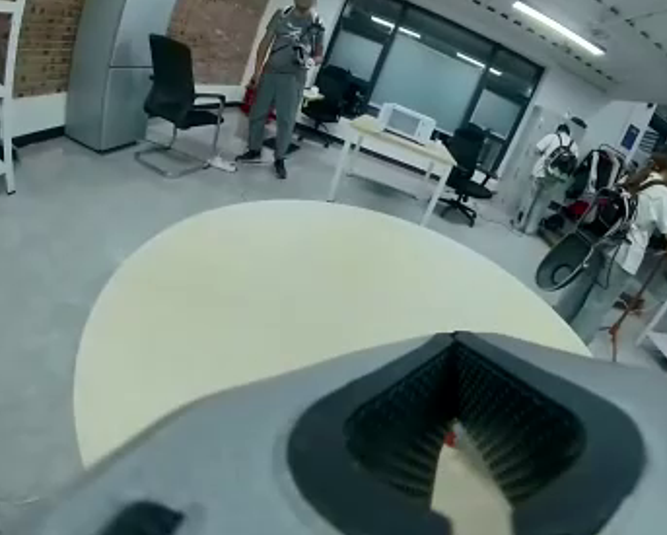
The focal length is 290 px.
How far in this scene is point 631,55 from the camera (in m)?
1.635

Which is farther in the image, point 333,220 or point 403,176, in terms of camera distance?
point 403,176

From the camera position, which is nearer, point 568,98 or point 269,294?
point 269,294

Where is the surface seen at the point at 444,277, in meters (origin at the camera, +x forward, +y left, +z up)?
(0.714, -0.272, -0.032)

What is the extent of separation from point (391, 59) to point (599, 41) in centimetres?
317.6

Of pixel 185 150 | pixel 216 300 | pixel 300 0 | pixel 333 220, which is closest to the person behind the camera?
pixel 216 300

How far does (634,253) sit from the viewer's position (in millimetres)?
1115

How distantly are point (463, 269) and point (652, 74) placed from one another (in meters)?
4.266

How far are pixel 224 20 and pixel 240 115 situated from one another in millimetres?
1349

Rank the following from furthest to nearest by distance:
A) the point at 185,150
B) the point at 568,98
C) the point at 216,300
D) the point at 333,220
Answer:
the point at 568,98, the point at 185,150, the point at 333,220, the point at 216,300

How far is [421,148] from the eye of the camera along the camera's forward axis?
2.245 meters

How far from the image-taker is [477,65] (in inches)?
140.81

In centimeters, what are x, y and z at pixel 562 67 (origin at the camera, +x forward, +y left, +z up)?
(292.9, -345.7, 314.0)

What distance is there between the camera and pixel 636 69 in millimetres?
1795

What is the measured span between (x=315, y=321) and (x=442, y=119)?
4757 mm

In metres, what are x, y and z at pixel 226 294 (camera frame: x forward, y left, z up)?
(0.513, 0.174, -0.047)

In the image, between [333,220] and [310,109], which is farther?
[310,109]

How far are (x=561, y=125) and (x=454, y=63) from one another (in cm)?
205.0

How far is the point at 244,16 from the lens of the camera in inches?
132.38

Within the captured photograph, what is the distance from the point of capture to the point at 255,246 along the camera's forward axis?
63.5 centimetres

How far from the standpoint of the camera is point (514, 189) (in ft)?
12.390

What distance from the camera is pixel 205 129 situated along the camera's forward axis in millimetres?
3225

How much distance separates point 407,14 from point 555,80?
2.727 m
